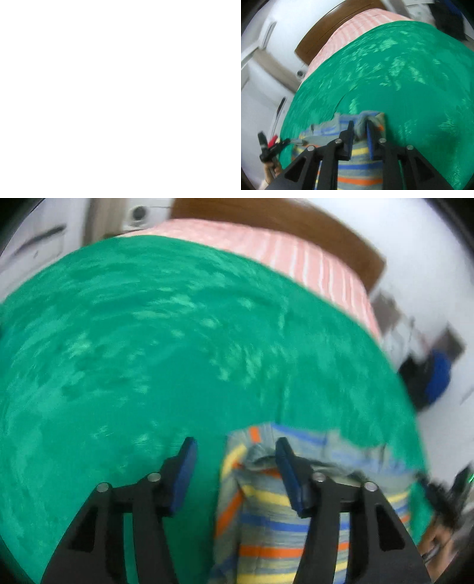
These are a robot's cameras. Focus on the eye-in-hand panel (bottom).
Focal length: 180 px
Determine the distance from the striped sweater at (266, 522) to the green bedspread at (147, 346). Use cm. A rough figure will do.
23 centimeters

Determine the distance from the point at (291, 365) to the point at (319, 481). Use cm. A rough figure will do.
24 centimeters

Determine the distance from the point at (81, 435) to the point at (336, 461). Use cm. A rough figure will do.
29 centimeters

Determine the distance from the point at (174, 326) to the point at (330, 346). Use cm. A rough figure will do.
37 centimeters

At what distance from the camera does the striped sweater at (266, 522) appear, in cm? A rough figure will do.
13 centimeters

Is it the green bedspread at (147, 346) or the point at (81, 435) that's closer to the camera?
the point at (81, 435)

